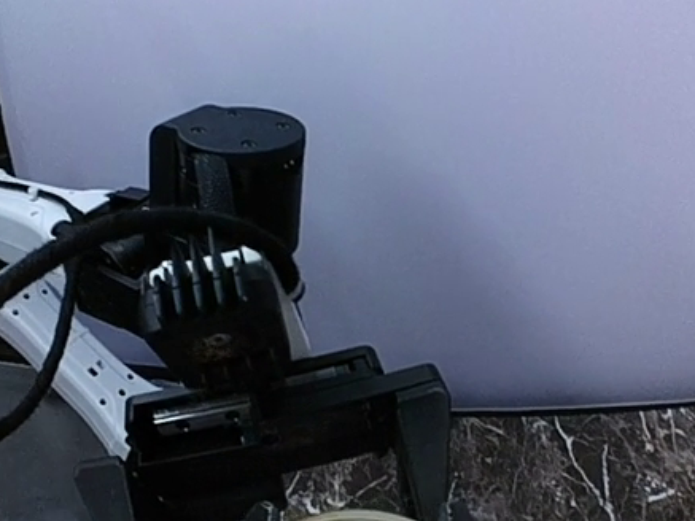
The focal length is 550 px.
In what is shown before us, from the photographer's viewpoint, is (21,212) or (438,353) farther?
(438,353)

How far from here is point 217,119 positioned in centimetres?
23.1

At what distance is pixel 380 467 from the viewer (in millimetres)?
549

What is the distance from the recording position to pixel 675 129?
0.465m

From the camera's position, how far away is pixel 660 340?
60.4cm

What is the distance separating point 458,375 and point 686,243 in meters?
0.311

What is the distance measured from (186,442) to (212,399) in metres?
0.023

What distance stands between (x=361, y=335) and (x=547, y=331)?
0.216 metres

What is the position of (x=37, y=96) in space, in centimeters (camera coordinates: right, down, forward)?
(-31.8, -16.7, 47.9)

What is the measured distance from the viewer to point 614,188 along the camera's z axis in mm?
503

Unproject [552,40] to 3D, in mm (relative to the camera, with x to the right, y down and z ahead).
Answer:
(181, -195, 433)

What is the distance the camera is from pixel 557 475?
52.9cm

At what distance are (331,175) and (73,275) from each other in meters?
0.286

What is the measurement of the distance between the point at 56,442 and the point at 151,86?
16.37 inches

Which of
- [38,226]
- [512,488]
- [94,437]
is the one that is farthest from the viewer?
[94,437]

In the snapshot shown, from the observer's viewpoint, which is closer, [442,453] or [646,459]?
[442,453]

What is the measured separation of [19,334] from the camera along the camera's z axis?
383mm

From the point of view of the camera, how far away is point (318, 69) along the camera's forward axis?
460mm

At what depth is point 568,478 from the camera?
0.525 m

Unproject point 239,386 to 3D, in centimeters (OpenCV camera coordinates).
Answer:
(-3.8, 4.4, 18.4)

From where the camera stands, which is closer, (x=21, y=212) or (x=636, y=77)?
(x=21, y=212)

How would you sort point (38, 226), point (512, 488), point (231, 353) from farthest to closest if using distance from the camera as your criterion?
point (512, 488) → point (38, 226) → point (231, 353)

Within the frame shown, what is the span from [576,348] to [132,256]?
531 mm
